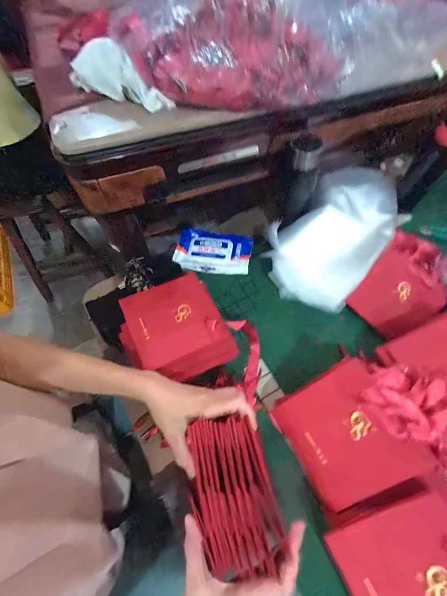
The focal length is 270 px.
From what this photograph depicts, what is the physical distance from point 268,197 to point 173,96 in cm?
25.7

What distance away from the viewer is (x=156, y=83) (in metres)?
0.368

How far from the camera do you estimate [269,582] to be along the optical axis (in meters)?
0.273

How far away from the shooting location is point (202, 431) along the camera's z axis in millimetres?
323

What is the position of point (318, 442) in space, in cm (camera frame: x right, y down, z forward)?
(13.2, 20.1, 37.4)

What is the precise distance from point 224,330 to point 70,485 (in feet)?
0.867

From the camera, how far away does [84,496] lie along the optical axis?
0.313 m

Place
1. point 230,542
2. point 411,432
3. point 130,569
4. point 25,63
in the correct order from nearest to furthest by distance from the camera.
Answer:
point 230,542
point 411,432
point 130,569
point 25,63

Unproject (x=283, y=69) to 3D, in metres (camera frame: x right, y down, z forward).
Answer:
(0.082, -0.315, 0.370)

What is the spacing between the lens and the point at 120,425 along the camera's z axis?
1.569 ft

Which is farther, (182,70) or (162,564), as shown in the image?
(162,564)

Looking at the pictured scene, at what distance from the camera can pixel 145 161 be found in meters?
0.406

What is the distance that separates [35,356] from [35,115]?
864mm

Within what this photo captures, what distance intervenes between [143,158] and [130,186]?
0.052 meters

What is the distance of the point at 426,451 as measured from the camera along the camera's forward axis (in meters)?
0.312

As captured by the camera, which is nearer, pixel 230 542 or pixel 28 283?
pixel 230 542

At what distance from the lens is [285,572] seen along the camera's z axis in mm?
277

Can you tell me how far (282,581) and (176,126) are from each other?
0.565m

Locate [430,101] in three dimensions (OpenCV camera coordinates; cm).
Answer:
(39.8, -37.9, 51.8)

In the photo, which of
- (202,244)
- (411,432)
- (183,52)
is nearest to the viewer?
(411,432)

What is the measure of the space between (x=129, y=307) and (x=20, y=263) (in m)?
0.872

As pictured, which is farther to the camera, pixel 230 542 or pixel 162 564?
pixel 162 564

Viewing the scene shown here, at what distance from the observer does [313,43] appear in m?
0.380
